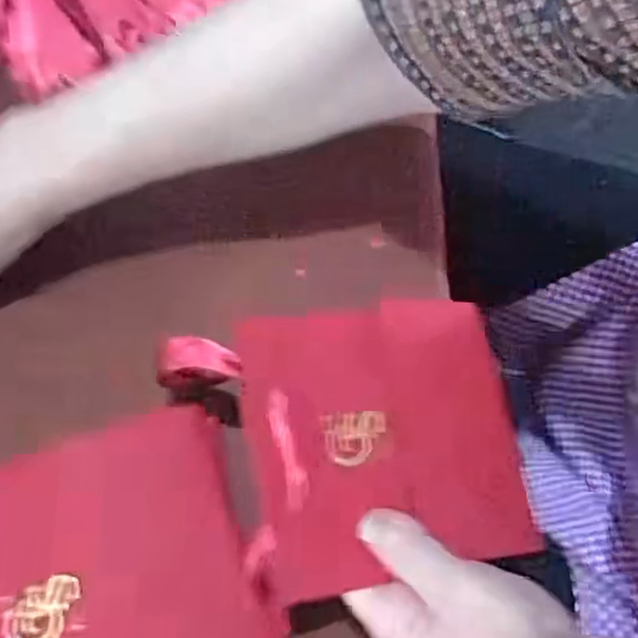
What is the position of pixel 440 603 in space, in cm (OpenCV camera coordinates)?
(5.4, 12.3, 29.4)

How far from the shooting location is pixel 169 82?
14.35 inches

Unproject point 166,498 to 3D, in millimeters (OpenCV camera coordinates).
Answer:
(-73, 89, 354)

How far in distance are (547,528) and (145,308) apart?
0.893ft

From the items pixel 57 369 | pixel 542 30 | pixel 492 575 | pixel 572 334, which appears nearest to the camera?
pixel 542 30

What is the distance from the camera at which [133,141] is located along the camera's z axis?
376 mm

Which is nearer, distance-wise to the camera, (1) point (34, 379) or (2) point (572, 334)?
(1) point (34, 379)

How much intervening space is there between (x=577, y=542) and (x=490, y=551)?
0.102 meters

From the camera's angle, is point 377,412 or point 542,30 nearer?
point 542,30

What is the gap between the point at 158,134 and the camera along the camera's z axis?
1.234 ft

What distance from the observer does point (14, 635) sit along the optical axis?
1.047 feet

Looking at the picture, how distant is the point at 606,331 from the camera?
0.453 meters

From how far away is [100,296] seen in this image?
41.8 cm

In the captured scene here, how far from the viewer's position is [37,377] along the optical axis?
409mm

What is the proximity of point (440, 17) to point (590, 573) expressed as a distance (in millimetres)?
310

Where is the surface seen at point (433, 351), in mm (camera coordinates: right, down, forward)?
(63, 18, 374)

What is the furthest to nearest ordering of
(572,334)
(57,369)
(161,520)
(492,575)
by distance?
(572,334), (57,369), (161,520), (492,575)

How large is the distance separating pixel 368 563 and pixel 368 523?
0.72 inches

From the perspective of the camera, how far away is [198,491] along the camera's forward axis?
1.165 ft

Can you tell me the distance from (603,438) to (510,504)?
0.117m

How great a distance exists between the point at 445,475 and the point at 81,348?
0.700ft

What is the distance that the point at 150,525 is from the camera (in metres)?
0.347

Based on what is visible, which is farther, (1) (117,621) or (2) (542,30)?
(1) (117,621)
